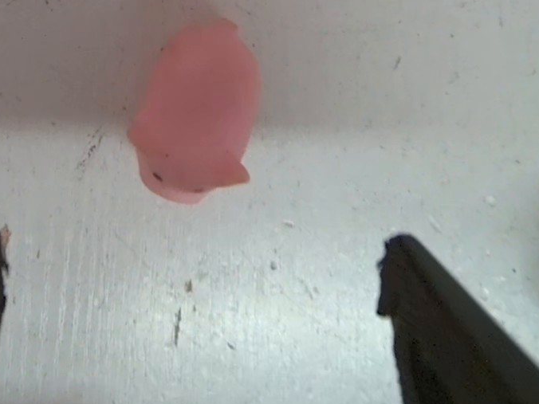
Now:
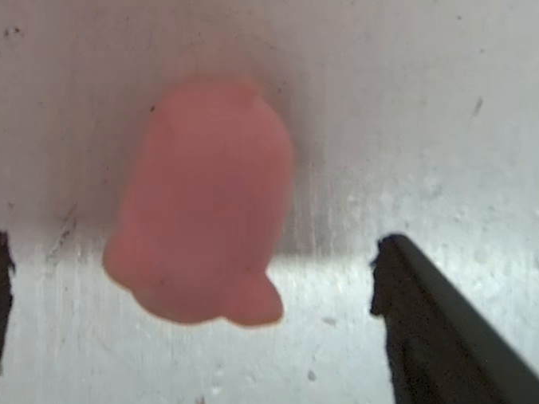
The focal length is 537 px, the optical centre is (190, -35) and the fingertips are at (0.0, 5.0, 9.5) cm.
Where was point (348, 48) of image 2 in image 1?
[304, 15]
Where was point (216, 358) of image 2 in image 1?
[201, 246]
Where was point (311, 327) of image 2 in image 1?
[273, 225]
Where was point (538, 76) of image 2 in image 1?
[440, 42]
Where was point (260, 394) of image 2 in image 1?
[233, 278]
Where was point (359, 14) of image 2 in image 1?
out of view
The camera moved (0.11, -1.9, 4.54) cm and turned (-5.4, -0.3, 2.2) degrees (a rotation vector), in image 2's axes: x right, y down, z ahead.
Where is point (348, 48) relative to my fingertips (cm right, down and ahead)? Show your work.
Match in image 1: (304, 15)
Lens distortion: small
With the camera's turn undone = (304, 15) rotated by (5.4, 0.3, -2.2) degrees = (307, -40)
Parallax in y = -40 − 48 = -88 px
Pixels from centre = -40 − (-35) = -5 px
Depth = (focal length × move down − pixels from centre × move ahead) ÷ parallax = (537 × (-1.9) − (-5) × 4.54) ÷ (-88) = (-1020.3 − (-22.7)) ÷ (-88) = -997.6 ÷ (-88) = 11.3 cm
Right of the camera = (x − centre x) × depth ÷ focal length = (348 − 190) × 11.3 ÷ 537 = 3.3 cm
Down from the camera = (y − centre y) × depth ÷ focal length = (48 − (-35)) × 11.3 ÷ 537 = 1.7 cm
From the fingertips = (right, down, depth) − fingertips = (3.3, 1.7, 11.3) − (0.0, 5.0, 9.5) = (3.3, -3.3, 1.8) cm
Would the fingertips close on that exact spot? no
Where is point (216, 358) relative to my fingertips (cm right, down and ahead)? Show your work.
Match in image 1: (201, 246)
Lens distortion: small
With the camera's turn undone = (201, 246) rotated by (5.4, 0.3, -2.2) degrees = (213, 184)
Parallax in y = 184 − 358 = -174 px
Pixels from centre = 184 − (-35) = 219 px
Depth = (focal length × move down − pixels from centre × move ahead) ÷ parallax = (537 × (-1.9) − 219 × 4.54) ÷ (-174) = (-1020.3 − 994.26) ÷ (-174) = -2014.56 ÷ (-174) = 11.6 cm
Right of the camera ≈ 0.6 cm
Down from the camera ≈ 8.0 cm
From the fingertips = (right, down, depth) − fingertips = (0.6, 8.0, 11.6) − (0.0, 5.0, 9.5) = (0.6, 3.0, 2.1) cm
Would the fingertips close on that exact spot? no
